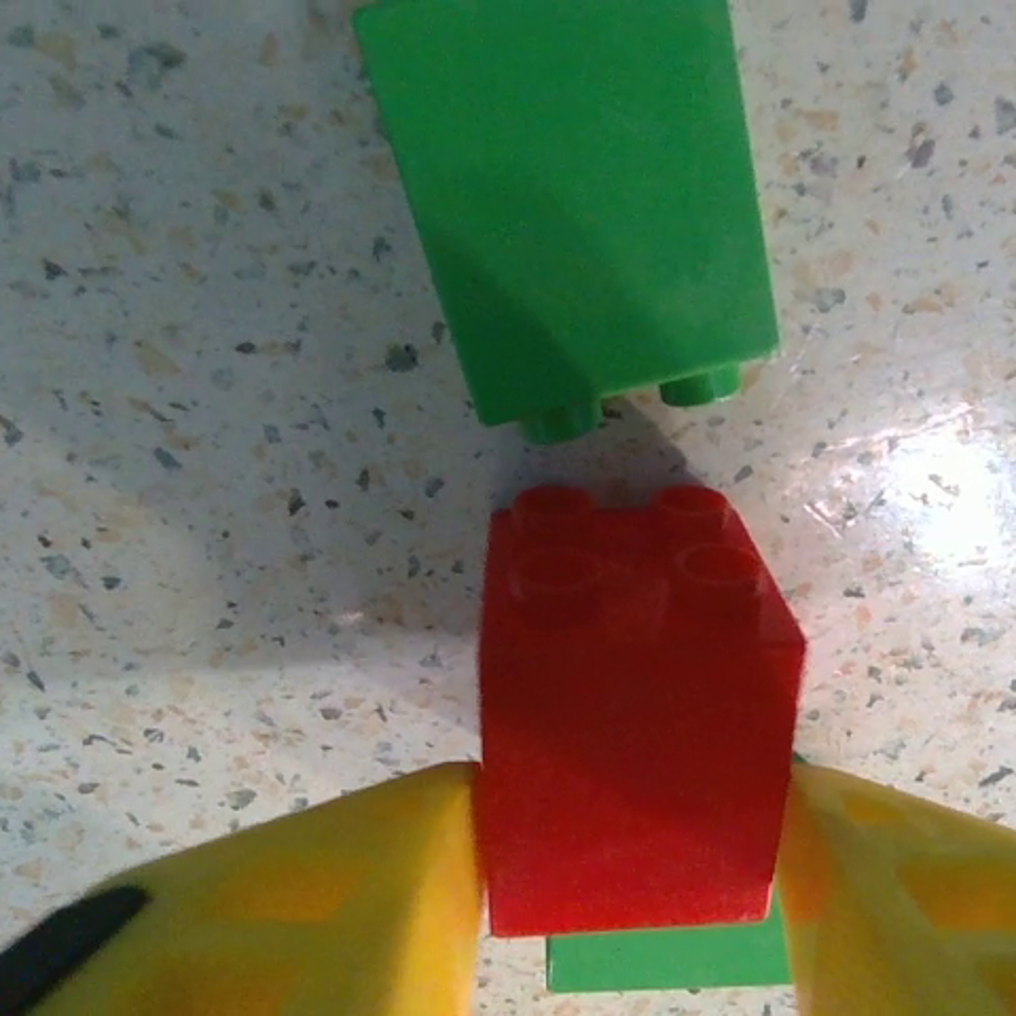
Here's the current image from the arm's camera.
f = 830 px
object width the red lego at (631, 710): 3.1 cm
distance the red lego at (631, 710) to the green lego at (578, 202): 4.8 cm
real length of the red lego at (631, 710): 4.9 cm
